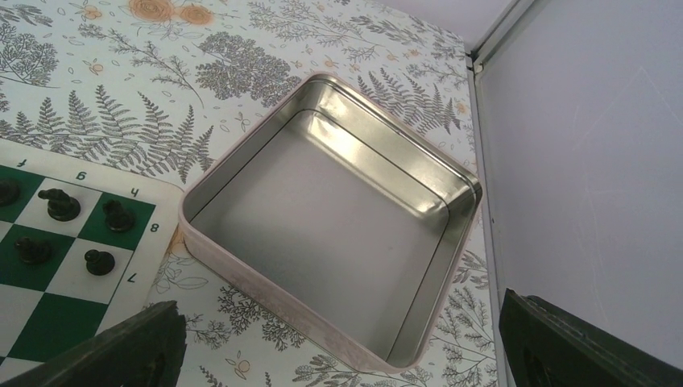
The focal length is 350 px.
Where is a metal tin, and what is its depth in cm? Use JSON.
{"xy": [328, 214], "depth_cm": 30.4}
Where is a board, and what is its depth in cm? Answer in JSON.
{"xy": [63, 304], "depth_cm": 21.4}
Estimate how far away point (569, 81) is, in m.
0.36
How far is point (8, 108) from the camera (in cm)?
25.6
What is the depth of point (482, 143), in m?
0.43
